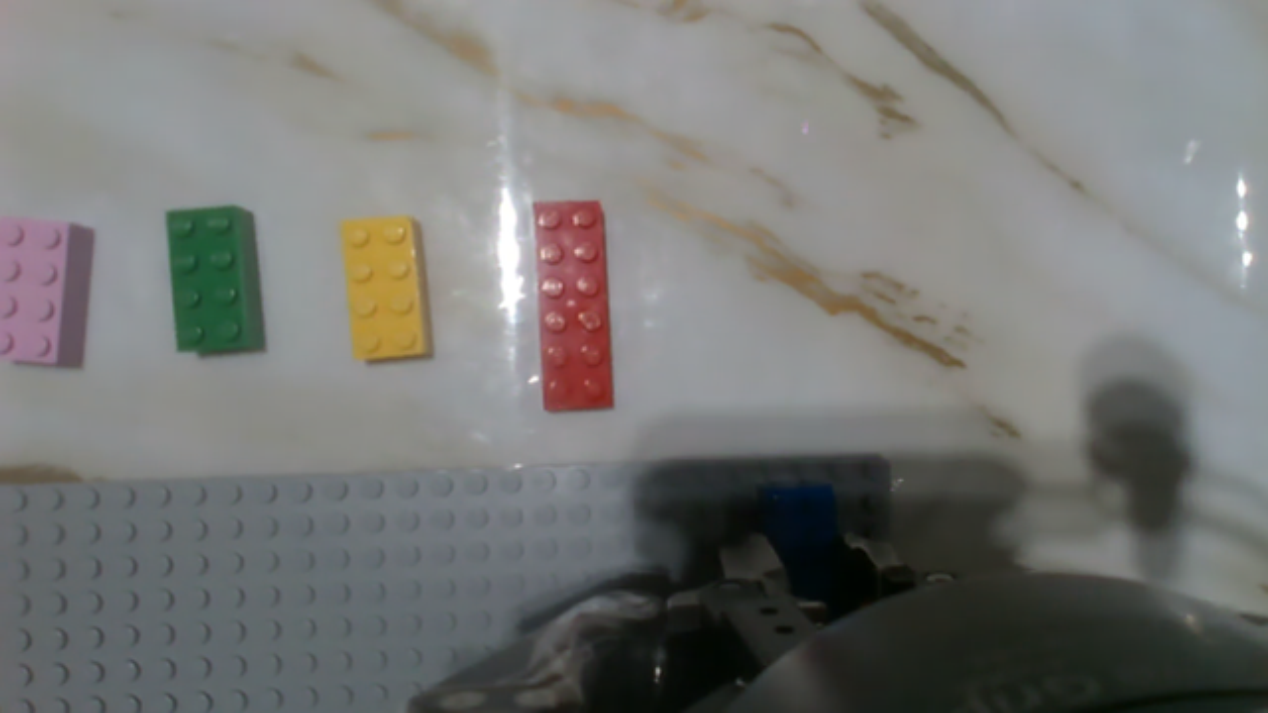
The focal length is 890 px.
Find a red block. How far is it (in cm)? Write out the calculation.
Location: (569, 240)
Edges: (568, 203), (578, 409)
Size in pixels = √((578 − 568)² + (409 − 203)²) = 206 px
Actual size ≈ 4.8 cm
Distance from the camera = focal length × actual size / size in pixels = 890 × 4.8 / 206 = 20.7 cm
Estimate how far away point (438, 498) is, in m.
0.211
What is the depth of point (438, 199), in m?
0.214
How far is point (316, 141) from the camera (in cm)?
21.2
